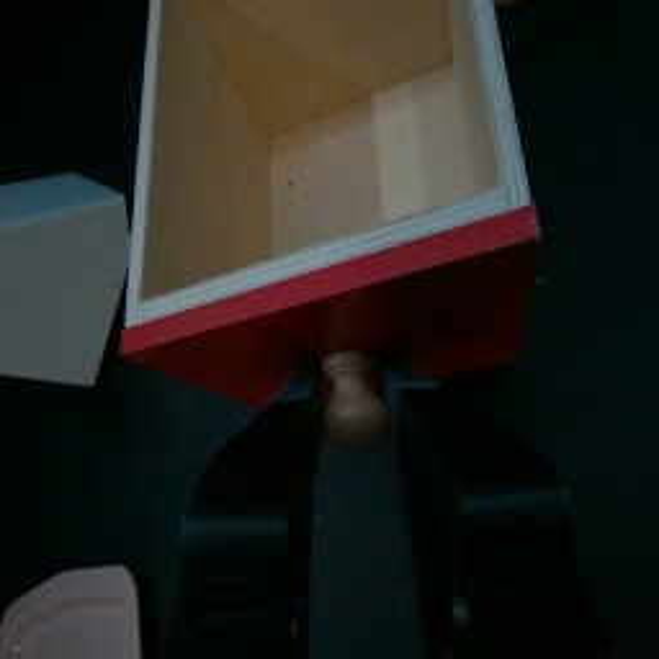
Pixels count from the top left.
Looking at the spot at pixel 117,258 and the spot at pixel 513,55, the one further back is the spot at pixel 117,258.
Looking at the spot at pixel 266,510 and the spot at pixel 583,516, the one further back is the spot at pixel 583,516.
Looking at the spot at pixel 240,621 and the spot at pixel 302,413, the one further back is the spot at pixel 302,413.
